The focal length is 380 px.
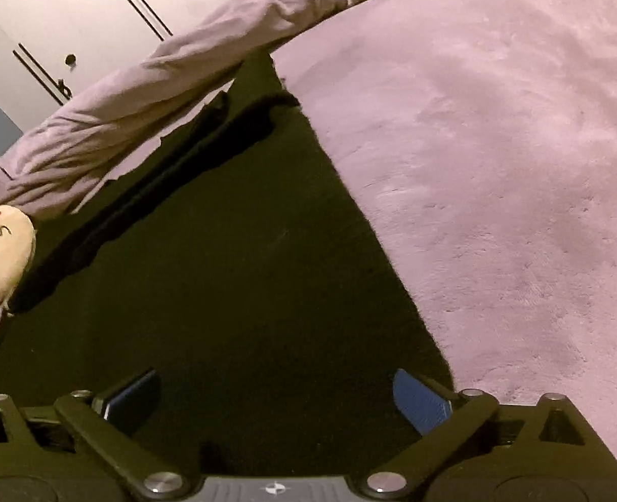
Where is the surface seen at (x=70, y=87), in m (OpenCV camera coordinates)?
(-1.486, -1.093, 1.903)

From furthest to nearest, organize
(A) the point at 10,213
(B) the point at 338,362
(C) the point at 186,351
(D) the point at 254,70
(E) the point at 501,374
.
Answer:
(A) the point at 10,213 → (D) the point at 254,70 → (C) the point at 186,351 → (B) the point at 338,362 → (E) the point at 501,374

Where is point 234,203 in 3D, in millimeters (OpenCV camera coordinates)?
(-53, -35, 268)

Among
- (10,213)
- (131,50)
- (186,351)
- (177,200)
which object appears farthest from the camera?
(131,50)

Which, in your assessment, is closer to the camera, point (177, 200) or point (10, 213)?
point (177, 200)

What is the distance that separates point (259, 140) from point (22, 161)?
2.937 ft

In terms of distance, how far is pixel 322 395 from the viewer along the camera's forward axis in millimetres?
142

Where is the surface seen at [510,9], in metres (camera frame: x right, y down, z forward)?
(0.219, -0.258, 0.297)

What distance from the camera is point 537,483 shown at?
0.156 ft

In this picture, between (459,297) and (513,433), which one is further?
(459,297)

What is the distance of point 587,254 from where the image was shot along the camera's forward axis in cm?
12.6

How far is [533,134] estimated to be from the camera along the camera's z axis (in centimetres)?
17.4

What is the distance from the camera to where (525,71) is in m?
0.211

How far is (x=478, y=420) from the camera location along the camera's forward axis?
0.073 meters

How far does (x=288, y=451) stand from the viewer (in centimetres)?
13.4

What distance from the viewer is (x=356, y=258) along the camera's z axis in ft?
0.554

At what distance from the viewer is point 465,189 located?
0.597ft

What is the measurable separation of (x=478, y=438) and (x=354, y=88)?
1.053ft

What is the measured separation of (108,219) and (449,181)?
353 mm

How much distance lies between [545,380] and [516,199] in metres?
0.086

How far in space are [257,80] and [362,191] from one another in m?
0.251

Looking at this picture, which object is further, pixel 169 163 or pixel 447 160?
pixel 169 163

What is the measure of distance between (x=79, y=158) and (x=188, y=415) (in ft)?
2.754
